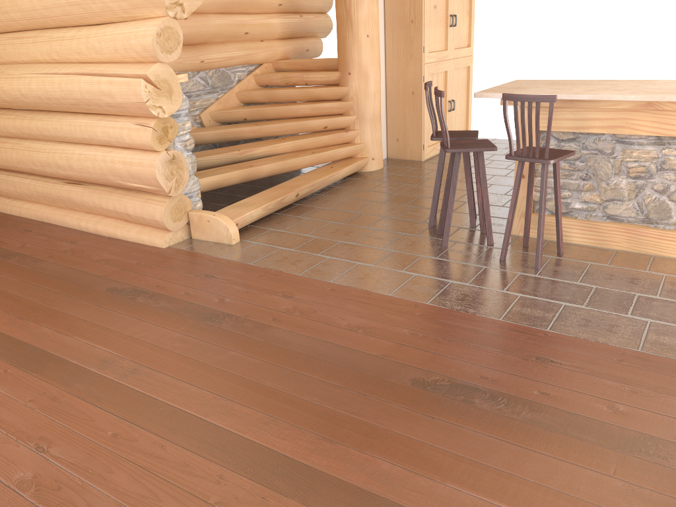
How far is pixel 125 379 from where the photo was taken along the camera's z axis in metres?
3.37

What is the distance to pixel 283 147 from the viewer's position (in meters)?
7.11

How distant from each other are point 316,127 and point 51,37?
3155 mm

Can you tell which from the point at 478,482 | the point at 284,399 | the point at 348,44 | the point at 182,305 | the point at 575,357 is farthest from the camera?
the point at 348,44

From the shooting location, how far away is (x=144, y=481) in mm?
2582

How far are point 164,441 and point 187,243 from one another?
9.57ft

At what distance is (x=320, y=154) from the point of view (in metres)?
7.17

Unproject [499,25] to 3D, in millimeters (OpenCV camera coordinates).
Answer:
(3211, -4538, 11647)

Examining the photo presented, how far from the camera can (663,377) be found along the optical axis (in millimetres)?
3117

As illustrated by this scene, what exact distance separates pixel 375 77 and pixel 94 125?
3.64 meters

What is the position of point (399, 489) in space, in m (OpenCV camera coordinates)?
(0.26, 0.99, 2.46)

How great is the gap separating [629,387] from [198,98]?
5859 mm

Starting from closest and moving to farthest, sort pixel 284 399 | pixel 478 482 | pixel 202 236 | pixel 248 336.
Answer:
pixel 478 482
pixel 284 399
pixel 248 336
pixel 202 236

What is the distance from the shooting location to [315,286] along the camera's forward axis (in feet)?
14.6

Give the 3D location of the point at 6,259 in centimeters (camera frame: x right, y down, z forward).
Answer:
(-303, 6, 535)

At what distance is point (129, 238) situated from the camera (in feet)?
18.6

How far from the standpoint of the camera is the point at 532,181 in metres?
4.71

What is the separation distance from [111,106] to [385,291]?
118 inches

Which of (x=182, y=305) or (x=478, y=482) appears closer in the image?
(x=478, y=482)

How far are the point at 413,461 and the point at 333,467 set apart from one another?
36 centimetres

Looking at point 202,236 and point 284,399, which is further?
point 202,236

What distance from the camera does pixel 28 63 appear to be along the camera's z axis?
5.97 m

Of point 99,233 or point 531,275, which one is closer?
point 531,275
